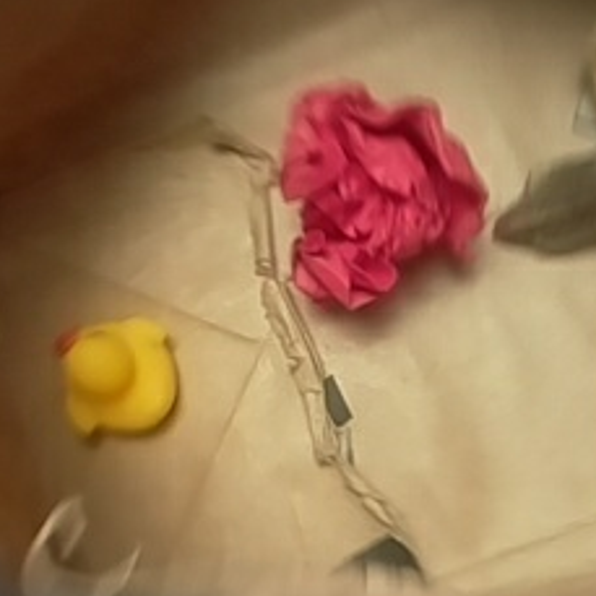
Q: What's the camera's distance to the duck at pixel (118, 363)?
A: approximately 233 millimetres
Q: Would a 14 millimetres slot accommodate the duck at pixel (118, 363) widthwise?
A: no
